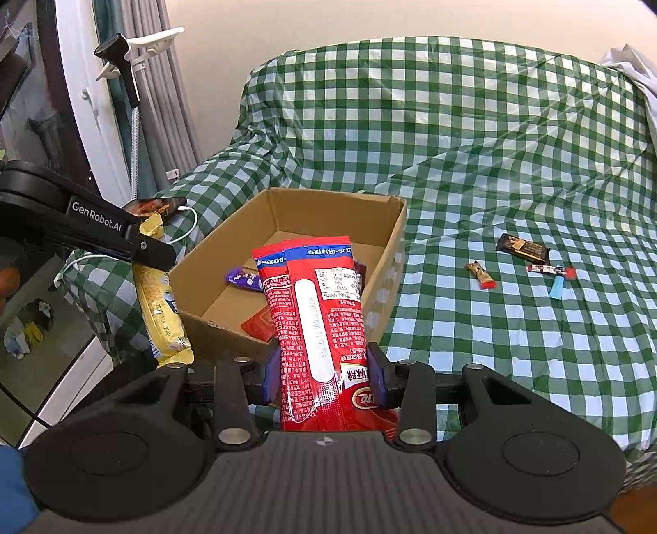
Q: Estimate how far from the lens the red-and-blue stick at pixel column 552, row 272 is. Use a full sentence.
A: The red-and-blue stick at pixel column 552, row 272 lies at roughly 46.7 centimetres from the camera.
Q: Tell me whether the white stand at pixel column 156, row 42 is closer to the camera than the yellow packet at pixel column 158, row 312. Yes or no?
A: No.
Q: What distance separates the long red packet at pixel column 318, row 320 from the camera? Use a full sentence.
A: The camera sees the long red packet at pixel column 318, row 320 at a depth of 14.4 centimetres.
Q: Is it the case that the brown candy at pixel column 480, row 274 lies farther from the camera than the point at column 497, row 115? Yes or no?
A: No.
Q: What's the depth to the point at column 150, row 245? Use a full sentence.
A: The point at column 150, row 245 appears at a camera distance of 17.5 centimetres.
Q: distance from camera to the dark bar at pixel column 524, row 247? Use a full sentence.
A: The dark bar at pixel column 524, row 247 has a depth from the camera of 51.9 centimetres.
